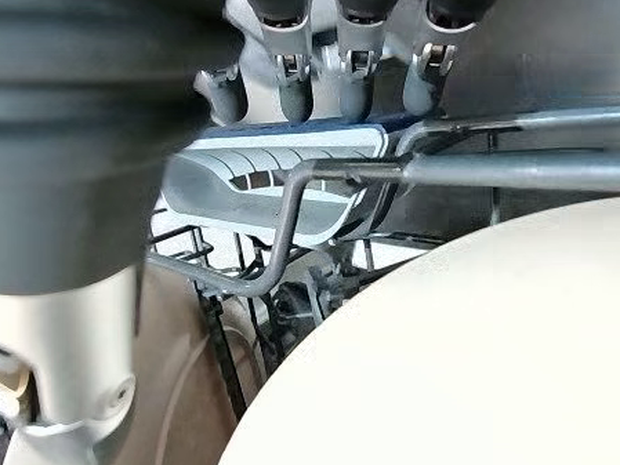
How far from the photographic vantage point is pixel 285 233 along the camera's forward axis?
151 mm

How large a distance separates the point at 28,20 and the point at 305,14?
9.9 centimetres

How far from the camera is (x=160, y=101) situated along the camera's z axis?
58 millimetres

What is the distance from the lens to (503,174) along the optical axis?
0.317ft

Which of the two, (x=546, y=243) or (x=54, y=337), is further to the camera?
(x=546, y=243)

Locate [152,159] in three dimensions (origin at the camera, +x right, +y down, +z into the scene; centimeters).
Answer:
(-2.2, -1.0, 6.1)

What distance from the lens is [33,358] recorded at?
0.243 ft

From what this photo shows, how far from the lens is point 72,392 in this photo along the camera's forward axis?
0.082 meters

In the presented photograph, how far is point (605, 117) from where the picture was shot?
0.137 meters

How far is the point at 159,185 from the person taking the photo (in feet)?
0.227

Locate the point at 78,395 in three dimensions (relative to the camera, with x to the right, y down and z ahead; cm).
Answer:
(-4.5, 3.1, 8.3)

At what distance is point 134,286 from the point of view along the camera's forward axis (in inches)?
3.07

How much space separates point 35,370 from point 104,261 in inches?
1.04

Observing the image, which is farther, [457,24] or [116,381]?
[457,24]

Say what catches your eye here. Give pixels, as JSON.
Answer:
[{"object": "plate", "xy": [495, 388]}]

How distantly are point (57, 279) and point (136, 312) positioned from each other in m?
0.020

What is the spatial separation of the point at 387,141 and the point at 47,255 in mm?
125

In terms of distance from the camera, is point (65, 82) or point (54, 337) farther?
point (54, 337)
